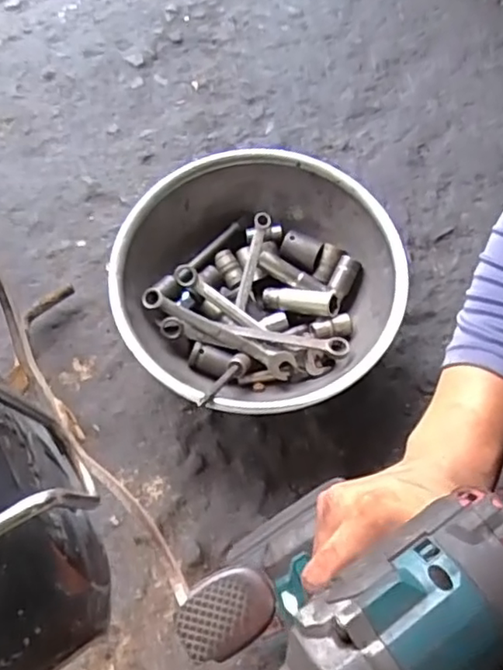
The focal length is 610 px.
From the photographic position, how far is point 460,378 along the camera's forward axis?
1.273ft

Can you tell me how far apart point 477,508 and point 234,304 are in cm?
36.4

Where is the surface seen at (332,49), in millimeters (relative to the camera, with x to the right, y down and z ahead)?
(108, -380, 773)

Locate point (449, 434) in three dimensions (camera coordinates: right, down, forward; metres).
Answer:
(0.119, 0.059, 0.371)

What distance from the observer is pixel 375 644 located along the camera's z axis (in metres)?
0.240

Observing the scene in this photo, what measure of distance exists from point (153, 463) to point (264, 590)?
1.039 feet

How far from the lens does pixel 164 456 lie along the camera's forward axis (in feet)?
1.892

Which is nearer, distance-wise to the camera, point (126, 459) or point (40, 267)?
point (126, 459)

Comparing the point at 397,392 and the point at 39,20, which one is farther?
the point at 39,20

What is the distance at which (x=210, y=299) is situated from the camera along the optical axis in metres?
0.593

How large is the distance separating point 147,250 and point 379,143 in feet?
1.011

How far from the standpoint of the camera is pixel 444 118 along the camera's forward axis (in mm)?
717

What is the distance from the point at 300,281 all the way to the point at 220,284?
82 mm

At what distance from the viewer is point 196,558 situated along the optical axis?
1.784 feet

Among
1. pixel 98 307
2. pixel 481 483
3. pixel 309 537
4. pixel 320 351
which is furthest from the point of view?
pixel 98 307

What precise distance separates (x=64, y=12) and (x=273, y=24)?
0.980 ft

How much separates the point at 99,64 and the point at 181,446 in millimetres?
519

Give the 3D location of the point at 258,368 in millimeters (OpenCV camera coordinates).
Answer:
(7, 31, 582)

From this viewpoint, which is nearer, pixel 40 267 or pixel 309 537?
pixel 309 537

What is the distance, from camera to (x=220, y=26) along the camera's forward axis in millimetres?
801

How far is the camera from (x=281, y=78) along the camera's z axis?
75.6cm

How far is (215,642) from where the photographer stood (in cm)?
26.6

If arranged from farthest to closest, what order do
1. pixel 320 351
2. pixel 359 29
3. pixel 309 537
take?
1. pixel 359 29
2. pixel 320 351
3. pixel 309 537
